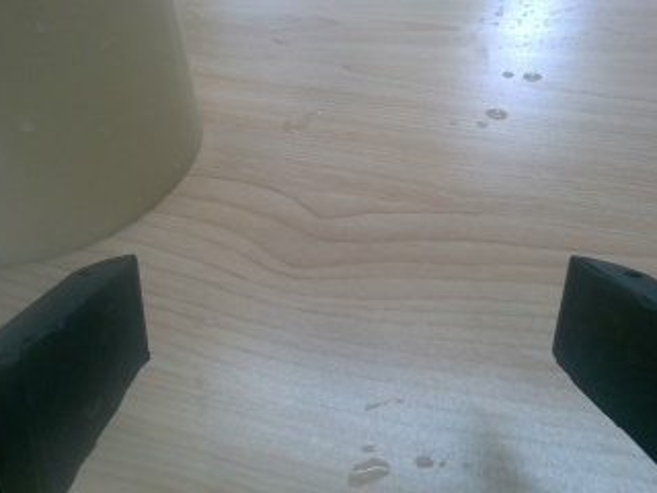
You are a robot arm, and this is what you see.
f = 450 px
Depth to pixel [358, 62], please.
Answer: 24.1 cm
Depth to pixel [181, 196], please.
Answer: 18.4 cm
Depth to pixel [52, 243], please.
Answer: 16.2 cm
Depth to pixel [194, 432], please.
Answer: 12.3 cm
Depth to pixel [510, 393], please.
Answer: 12.5 cm
